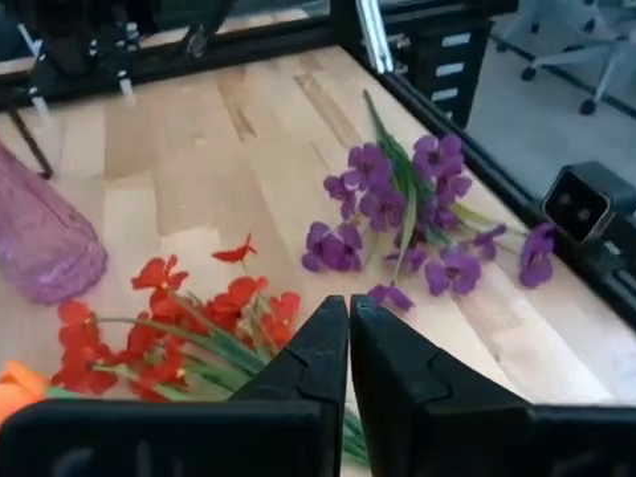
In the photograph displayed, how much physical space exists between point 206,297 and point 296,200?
0.123m

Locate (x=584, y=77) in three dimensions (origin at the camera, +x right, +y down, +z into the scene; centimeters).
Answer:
(132.8, -80.3, 220.3)

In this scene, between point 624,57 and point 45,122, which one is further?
point 624,57

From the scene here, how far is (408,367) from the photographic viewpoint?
0.222 feet

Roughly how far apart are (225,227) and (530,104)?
7.010 ft

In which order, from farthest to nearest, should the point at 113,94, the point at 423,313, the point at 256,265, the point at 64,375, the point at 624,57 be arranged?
the point at 624,57 → the point at 113,94 → the point at 256,265 → the point at 423,313 → the point at 64,375

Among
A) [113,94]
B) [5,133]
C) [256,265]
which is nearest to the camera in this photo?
[256,265]

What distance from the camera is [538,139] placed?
6.115 feet

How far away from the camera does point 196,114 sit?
1.620 ft

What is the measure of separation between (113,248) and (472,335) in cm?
28.0

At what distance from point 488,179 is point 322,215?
0.155 metres

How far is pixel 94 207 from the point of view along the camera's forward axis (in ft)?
1.251

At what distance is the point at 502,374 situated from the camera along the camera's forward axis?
10.30 inches

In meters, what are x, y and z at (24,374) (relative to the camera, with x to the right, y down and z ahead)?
(-0.165, 0.076, 0.230)

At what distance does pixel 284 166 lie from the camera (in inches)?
16.39

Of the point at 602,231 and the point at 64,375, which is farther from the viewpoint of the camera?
the point at 602,231

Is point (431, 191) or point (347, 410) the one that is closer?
point (347, 410)

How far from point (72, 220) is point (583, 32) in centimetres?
287.2

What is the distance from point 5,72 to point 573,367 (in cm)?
72.0

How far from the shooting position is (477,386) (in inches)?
2.45

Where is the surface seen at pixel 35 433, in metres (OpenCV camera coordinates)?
(-0.024, 0.016, 0.034)

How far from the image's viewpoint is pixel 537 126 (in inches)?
76.45

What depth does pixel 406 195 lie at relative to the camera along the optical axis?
1.083ft
